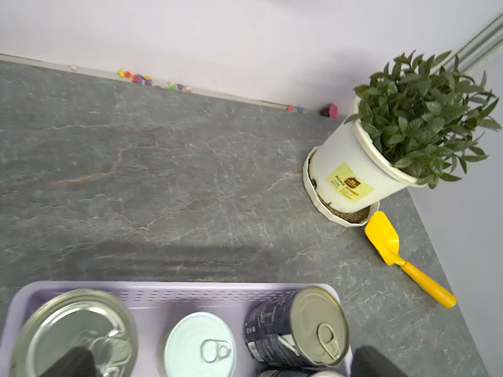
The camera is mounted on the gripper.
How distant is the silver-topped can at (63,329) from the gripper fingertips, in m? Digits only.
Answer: 0.167
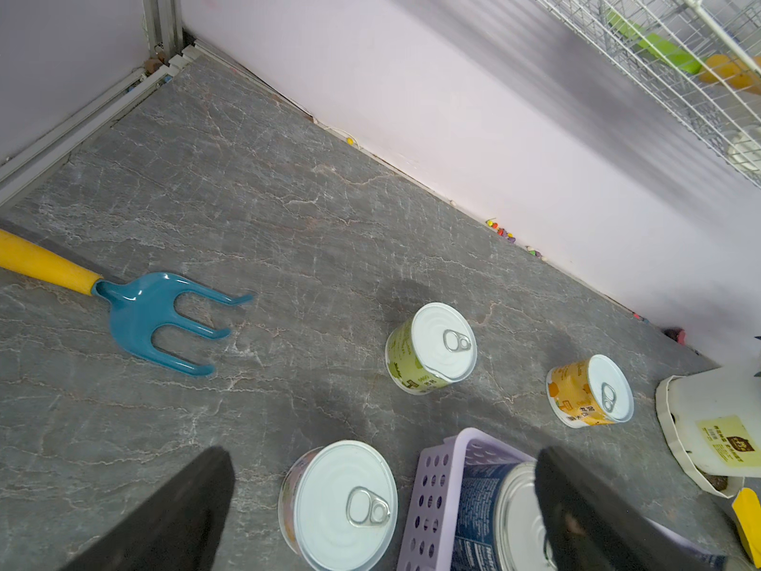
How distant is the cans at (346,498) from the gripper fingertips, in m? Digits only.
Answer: 0.160
